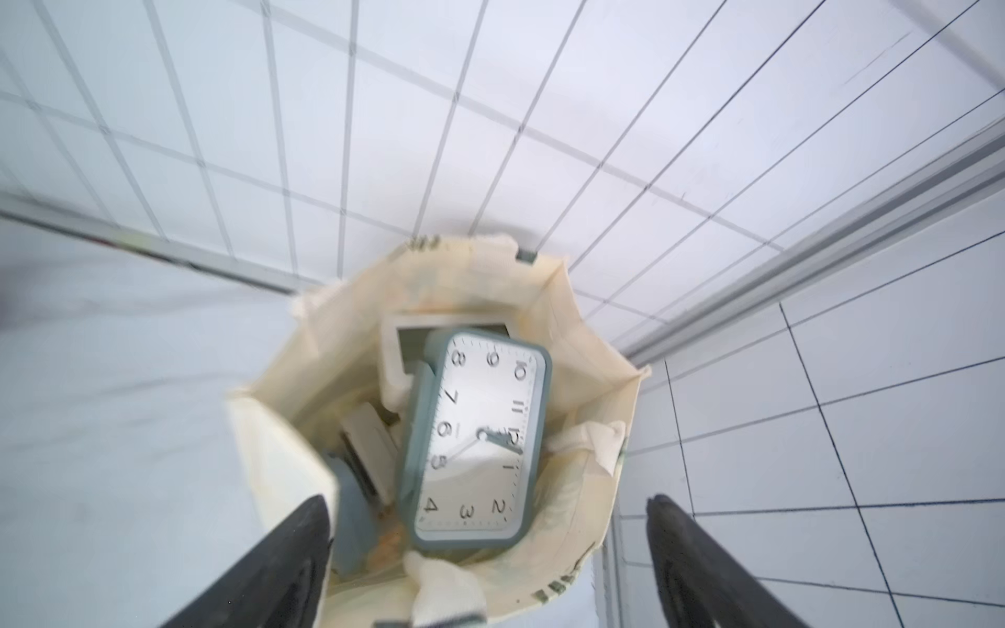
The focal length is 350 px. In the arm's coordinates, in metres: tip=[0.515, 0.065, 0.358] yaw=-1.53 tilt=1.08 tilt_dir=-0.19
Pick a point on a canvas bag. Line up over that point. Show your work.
Canvas bag: pixel (441, 273)
Going straight down, the gripper lands at: (369, 538)
Gap right in the picture ≈ 0.010 m
Gap up in the picture ≈ 0.178 m
Picture right, in the arm's axes = (cos(yaw), sin(yaw)) = (cos(-1.53), sin(-1.53)) = (0.041, -0.999)
Picture up, in the arm's axes = (-sin(yaw), cos(yaw)) = (0.999, 0.041)
Move = gap right · picture right + gap up · picture up = 0.010 · (0.041, -0.999) + 0.178 · (0.999, 0.041) = (0.178, -0.003) m
Goal = tip + move = (0.515, 0.065) + (0.178, -0.003) = (0.693, 0.062) m
Distance to move = √(0.178² + (-0.003)²) = 0.178 m
Already lined up (within 0.02 m)? 0.178 ≥ 0.02, so no
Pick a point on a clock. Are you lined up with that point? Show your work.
Clock: pixel (483, 376)
Going straight down, the gripper lands at: (369, 538)
Gap right in the picture ≈ 0.050 m
Gap up in the picture ≈ 0.098 m
Picture right, in the arm's axes = (cos(yaw), sin(yaw)) = (cos(-1.53), sin(-1.53)) = (0.041, -0.999)
Picture up, in the arm's axes = (-sin(yaw), cos(yaw)) = (0.999, 0.041)
Move = gap right · picture right + gap up · picture up = 0.050 · (0.041, -0.999) + 0.098 · (0.999, 0.041) = (0.100, -0.046) m
Goal = tip + move = (0.515, 0.065) + (0.100, -0.046) = (0.615, 0.019) m
Distance to move = √(0.100² + (-0.046)²) = 0.110 m
Lined up (within 0.02 m)? 0.110 ≥ 0.02, so no
